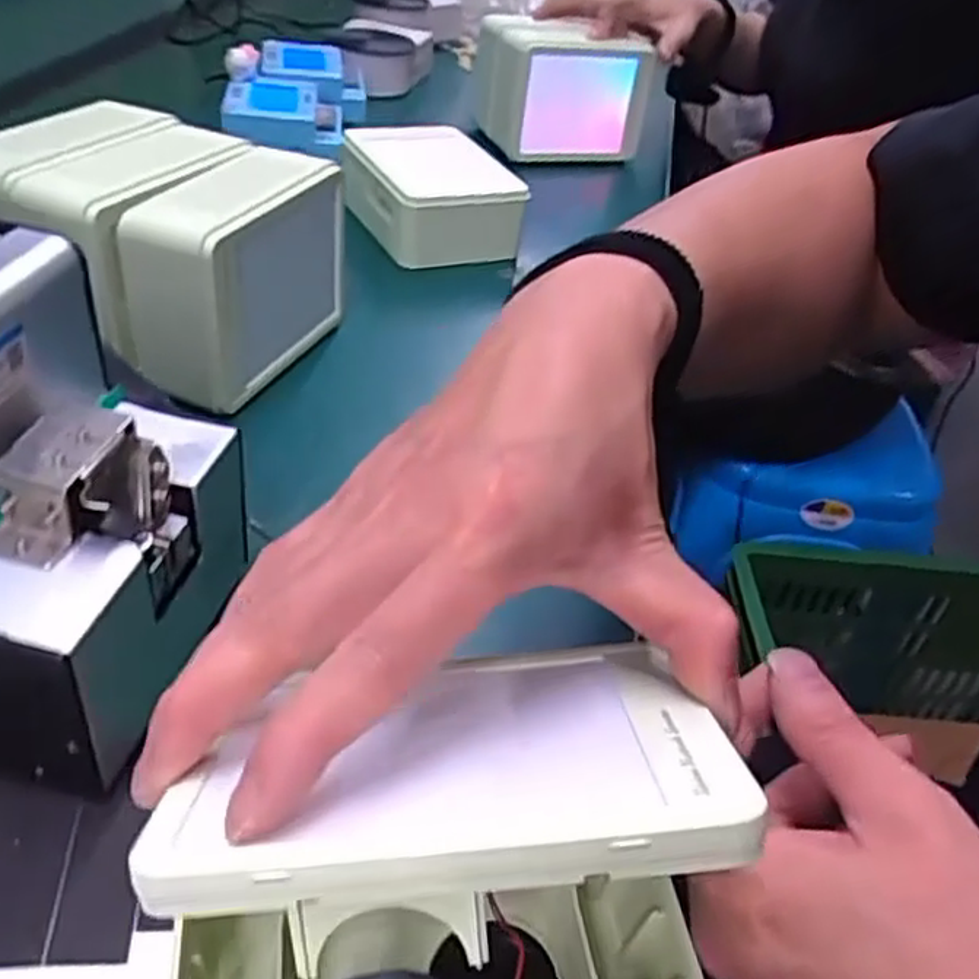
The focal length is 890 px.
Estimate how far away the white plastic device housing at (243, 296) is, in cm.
50.4
